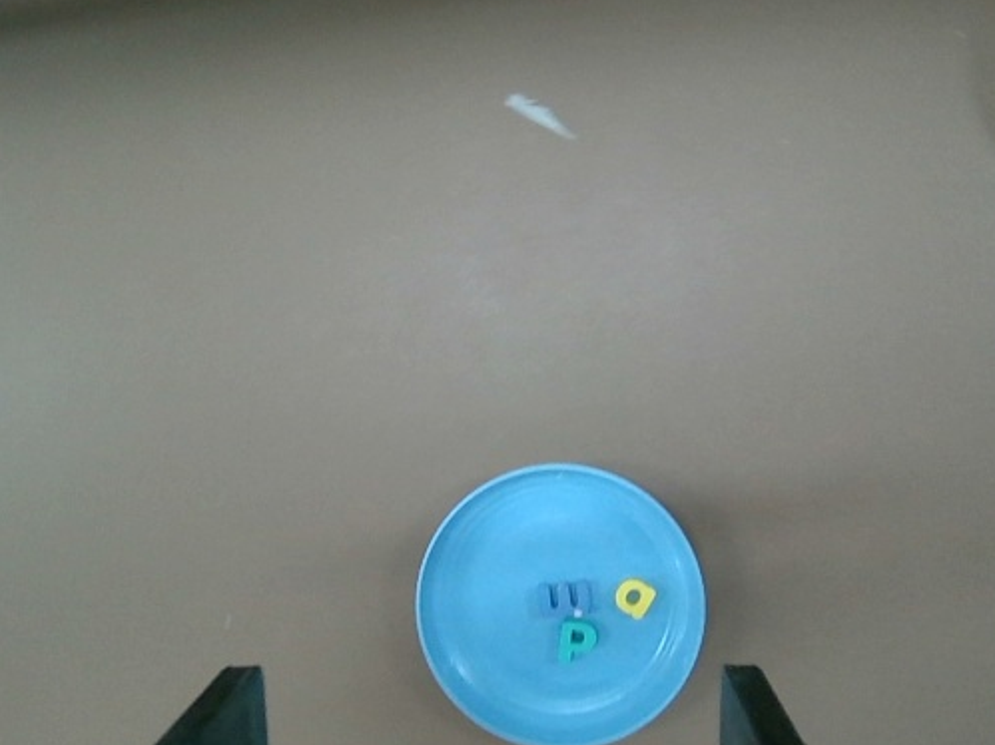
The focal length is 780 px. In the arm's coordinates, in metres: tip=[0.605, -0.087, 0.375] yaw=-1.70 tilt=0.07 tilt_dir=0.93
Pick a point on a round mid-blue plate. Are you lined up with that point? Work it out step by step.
Round mid-blue plate: at (563, 600)
Spot straight below the gripper: (564, 450)
Error right in the image ≈ -0.003 m
Error up in the image ≈ -0.104 m
Image right, in the arm's axes = (cos(yaw), sin(yaw)) = (cos(-1.70), sin(-1.70)) = (-0.129, -0.992)
Image up, in the arm's axes = (-sin(yaw), cos(yaw)) = (0.992, -0.129)
Move = error right × image right + error up × image up = -0.003 × (-0.129, -0.992) + (-0.104) × (0.992, -0.129) = (-0.103, 0.016) m
New position = tip + move = (0.605, -0.087) + (-0.103, 0.016) = (0.502, -0.071) m
Distance to move = √((-0.103)² + 0.016²) = 0.104 m
Lined up (within 0.02 m)? 0.104 ≥ 0.02, so no
